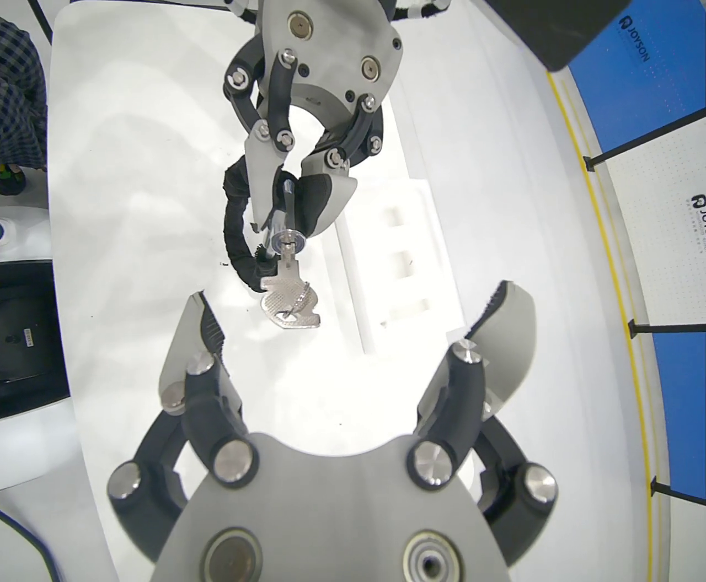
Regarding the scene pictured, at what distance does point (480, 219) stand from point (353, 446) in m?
1.491

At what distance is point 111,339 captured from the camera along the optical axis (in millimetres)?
336

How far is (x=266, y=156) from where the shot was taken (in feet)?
0.442

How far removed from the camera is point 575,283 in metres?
1.825

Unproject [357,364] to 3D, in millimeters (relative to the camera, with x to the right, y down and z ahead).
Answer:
(27, 143, 459)

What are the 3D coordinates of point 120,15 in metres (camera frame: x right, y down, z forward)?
(-0.367, -0.448, 0.384)

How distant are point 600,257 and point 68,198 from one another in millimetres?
3049

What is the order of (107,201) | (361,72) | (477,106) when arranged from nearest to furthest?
1. (361,72)
2. (107,201)
3. (477,106)

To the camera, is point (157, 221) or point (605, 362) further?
point (605, 362)

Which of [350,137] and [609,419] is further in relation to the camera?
[609,419]

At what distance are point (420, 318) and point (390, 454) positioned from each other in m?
0.444

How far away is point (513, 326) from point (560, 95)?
3293 mm

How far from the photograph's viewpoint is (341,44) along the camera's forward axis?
0.126 meters

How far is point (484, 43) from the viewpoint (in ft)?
5.984

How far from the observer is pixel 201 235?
0.394 m

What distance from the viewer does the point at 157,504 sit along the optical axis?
64mm

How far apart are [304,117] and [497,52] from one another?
7.890ft

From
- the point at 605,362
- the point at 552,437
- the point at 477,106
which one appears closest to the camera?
the point at 552,437

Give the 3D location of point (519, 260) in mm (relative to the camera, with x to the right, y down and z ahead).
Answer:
(1123, -134, 1607)

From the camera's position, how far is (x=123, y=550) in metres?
0.302

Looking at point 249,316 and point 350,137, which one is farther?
point 249,316

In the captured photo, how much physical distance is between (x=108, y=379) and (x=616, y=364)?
3016 millimetres

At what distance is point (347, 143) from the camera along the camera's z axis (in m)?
0.143
